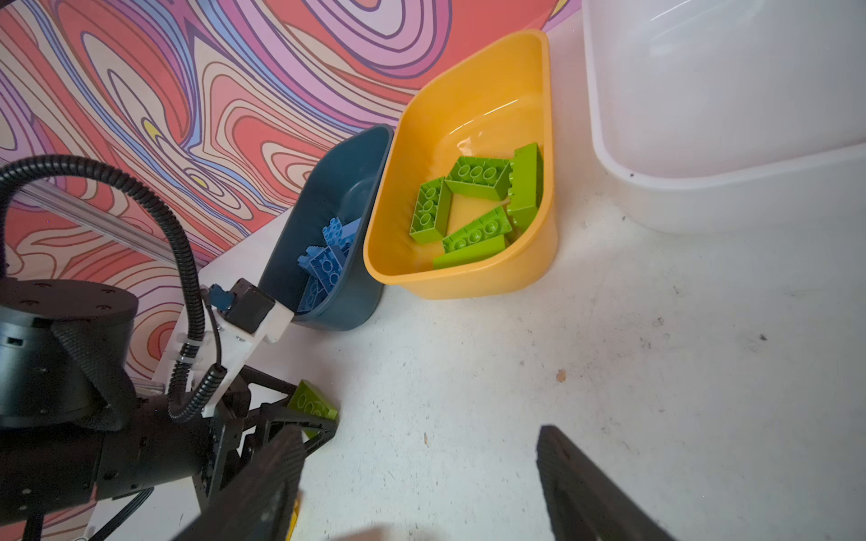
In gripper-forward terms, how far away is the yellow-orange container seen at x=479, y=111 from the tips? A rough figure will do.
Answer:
Looks like 0.33 m.
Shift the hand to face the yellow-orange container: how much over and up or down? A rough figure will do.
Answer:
Correction is 0.08 m to the right and 0.08 m up.
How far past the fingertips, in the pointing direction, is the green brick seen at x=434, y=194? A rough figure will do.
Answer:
0.26 m or so.
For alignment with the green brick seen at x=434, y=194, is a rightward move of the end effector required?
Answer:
Yep.
